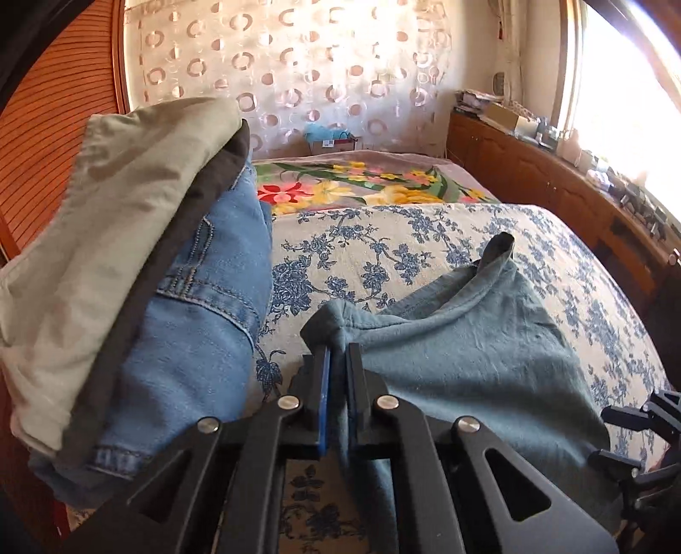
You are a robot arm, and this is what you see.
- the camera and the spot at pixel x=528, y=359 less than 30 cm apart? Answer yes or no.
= Yes
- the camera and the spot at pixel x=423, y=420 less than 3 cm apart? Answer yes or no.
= No
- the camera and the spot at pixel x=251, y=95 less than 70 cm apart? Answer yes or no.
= No
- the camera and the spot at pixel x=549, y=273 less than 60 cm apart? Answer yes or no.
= Yes
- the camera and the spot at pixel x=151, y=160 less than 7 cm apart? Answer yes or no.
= No
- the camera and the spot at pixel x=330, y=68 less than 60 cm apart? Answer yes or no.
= No
